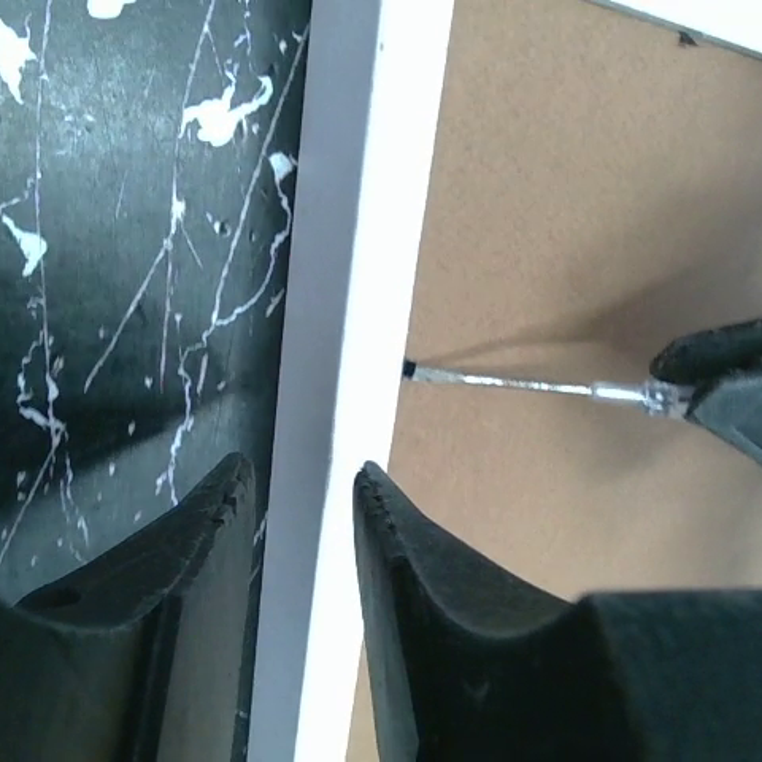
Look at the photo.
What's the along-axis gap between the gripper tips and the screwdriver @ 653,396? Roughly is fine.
Approx. 0.04 m.
